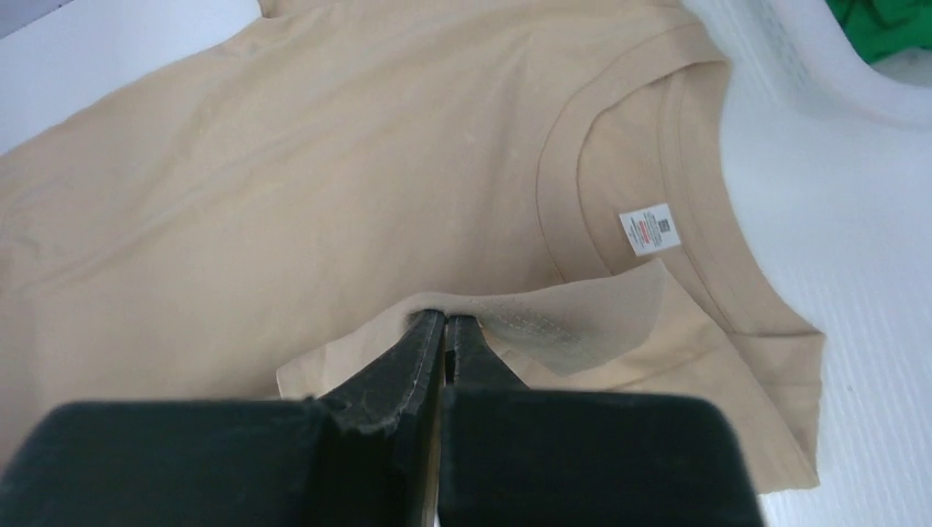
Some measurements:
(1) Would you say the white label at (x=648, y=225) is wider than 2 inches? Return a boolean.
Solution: false
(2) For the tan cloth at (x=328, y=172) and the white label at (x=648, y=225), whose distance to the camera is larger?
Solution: tan cloth
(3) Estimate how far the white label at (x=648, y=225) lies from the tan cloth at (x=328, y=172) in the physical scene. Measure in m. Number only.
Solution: 0.213
